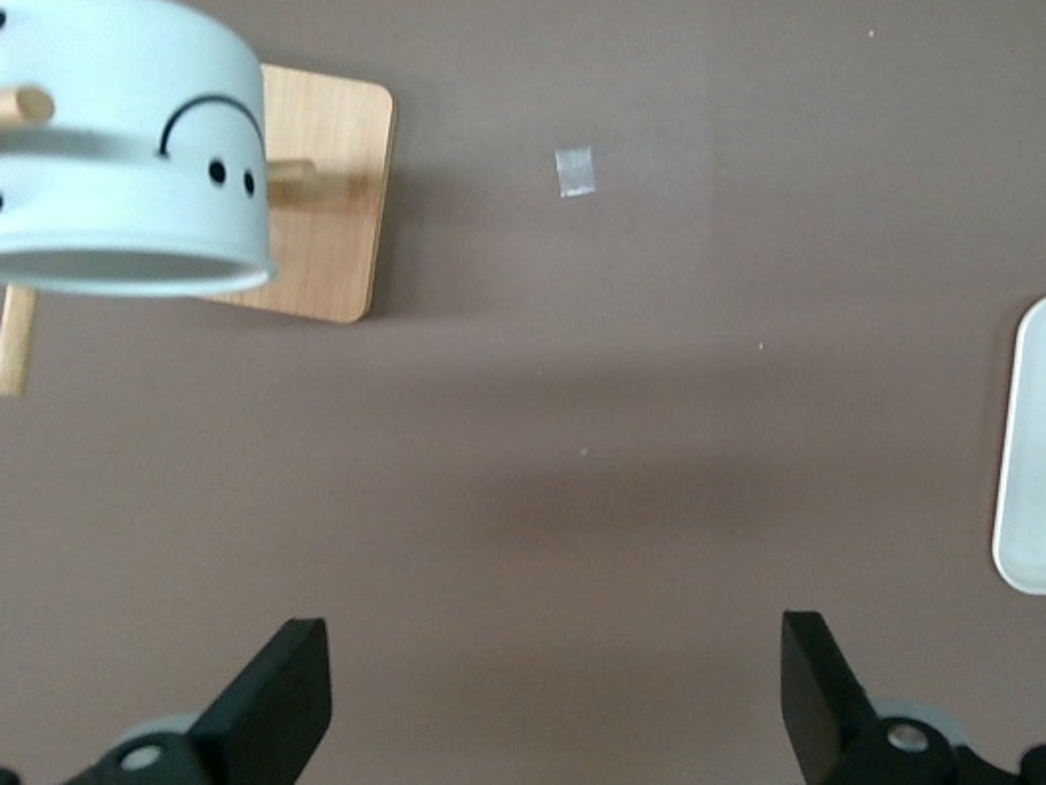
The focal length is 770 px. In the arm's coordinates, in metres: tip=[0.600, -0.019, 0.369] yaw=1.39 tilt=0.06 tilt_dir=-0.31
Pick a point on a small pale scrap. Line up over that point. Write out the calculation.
Small pale scrap: at (577, 173)
Where the gripper would land: (598, 350)
Offset right in the picture ≈ -0.011 m
Offset up in the picture ≈ 0.121 m
Picture right, in the arm's axes = (cos(yaw), sin(yaw)) = (cos(1.39), sin(1.39)) = (0.180, 0.984)
Picture up, in the arm's axes = (-sin(yaw), cos(yaw)) = (-0.984, 0.180)
Move = offset right × picture right + offset up × picture up = -0.011 × (0.180, 0.984) + 0.121 × (-0.984, 0.180) = (-0.121, 0.011) m
New position = tip + move = (0.600, -0.019) + (-0.121, 0.011) = (0.479, -0.008) m
Distance to move = √((-0.121)² + 0.011²) = 0.121 m
Lined up already (within 0.02 m)? 0.121 ≥ 0.02, so no
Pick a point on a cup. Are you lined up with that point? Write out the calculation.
Cup: at (117, 135)
Where the gripper would land: (598, 350)
Offset right in the picture ≈ -0.141 m
Offset up in the picture ≈ 0.117 m
Picture right, in the arm's axes = (cos(yaw), sin(yaw)) = (cos(1.39), sin(1.39)) = (0.180, 0.984)
Picture up, in the arm's axes = (-sin(yaw), cos(yaw)) = (-0.984, 0.180)
Move = offset right × picture right + offset up × picture up = -0.141 × (0.180, 0.984) + 0.117 × (-0.984, 0.180) = (-0.141, -0.118) m
New position = tip + move = (0.600, -0.019) + (-0.141, -0.118) = (0.459, -0.137) m
Distance to move = √((-0.141)² + (-0.118)²) = 0.184 m
Lined up (within 0.02 m)? 0.184 ≥ 0.02, so no
